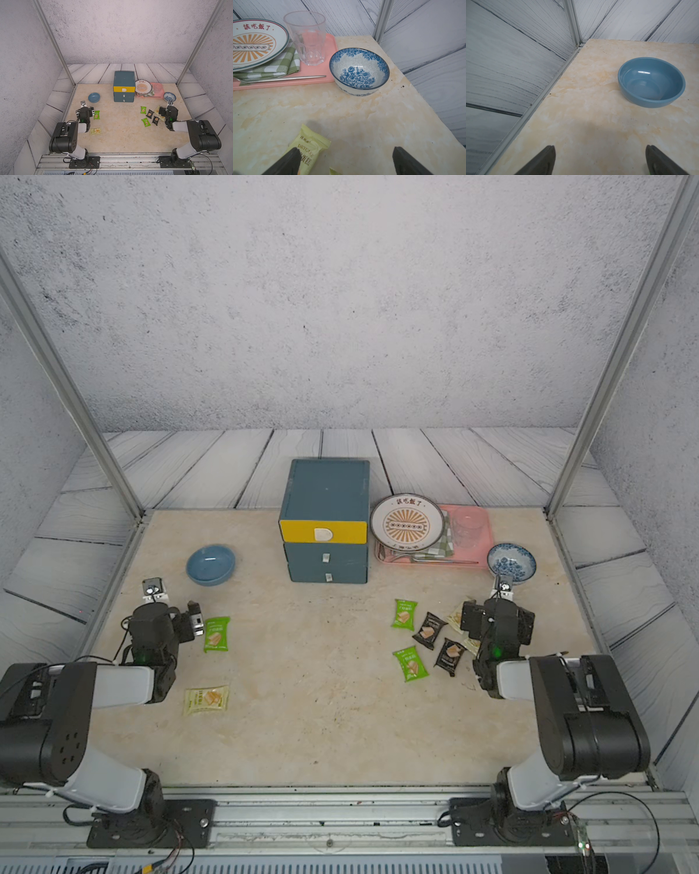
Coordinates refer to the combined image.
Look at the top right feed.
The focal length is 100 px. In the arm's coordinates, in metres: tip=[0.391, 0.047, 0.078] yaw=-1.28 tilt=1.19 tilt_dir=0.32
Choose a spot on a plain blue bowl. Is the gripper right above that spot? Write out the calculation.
Plain blue bowl: at (651, 81)
Where the gripper would land: (598, 157)
Offset right in the picture ≈ 0.119 m
Offset up in the picture ≈ 0.129 m
Picture right, in the arm's axes = (cos(yaw), sin(yaw)) = (cos(-1.28), sin(-1.28)) = (0.287, -0.958)
Picture up, in the arm's axes = (-sin(yaw), cos(yaw)) = (0.958, 0.287)
Move = offset right · picture right + offset up · picture up = 0.119 · (0.287, -0.958) + 0.129 · (0.958, 0.287) = (0.158, -0.077) m
Goal = tip + move = (0.391, 0.047) + (0.158, -0.077) = (0.549, -0.030) m
Length of the move = √(0.158² + (-0.077)²) = 0.176 m
Lined up (within 0.02 m)? 0.176 ≥ 0.02, so no
